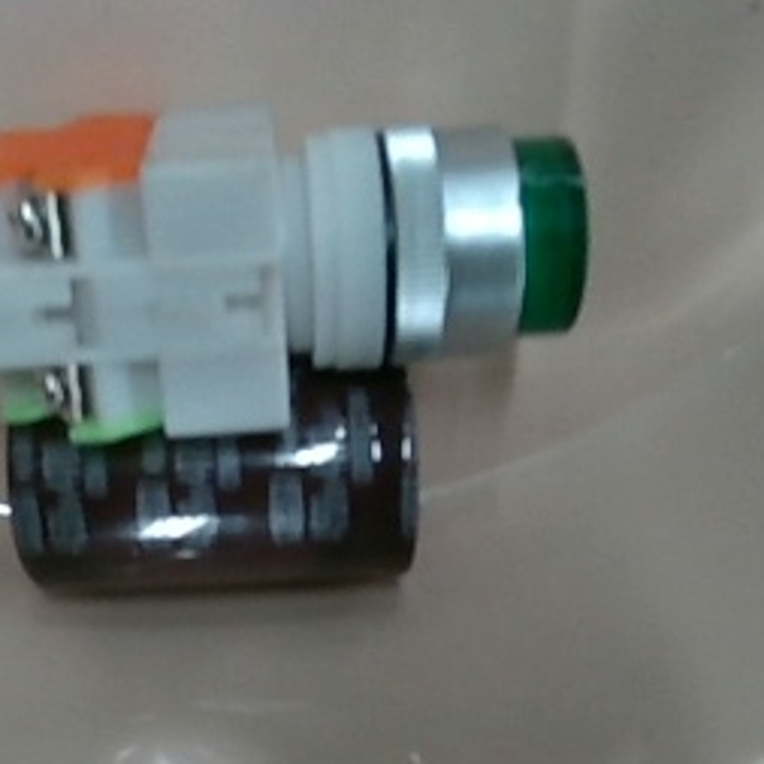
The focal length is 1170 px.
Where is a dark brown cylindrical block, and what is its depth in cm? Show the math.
Location: (218, 496)
Opposite edges: (7, 494), (417, 469)
Apparent span = √((417 - 7)² + (494 - 469)²) = 411 px
Physical span ≈ 5.5 cm
Depth = focal length × physical span / apparent span = 1170 × 5.5 / 411 = 15.7 cm
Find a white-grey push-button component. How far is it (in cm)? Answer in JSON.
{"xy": [179, 297], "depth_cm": 15.3}
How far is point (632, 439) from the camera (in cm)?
16.5
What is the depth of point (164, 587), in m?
0.17
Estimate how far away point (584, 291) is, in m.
0.15
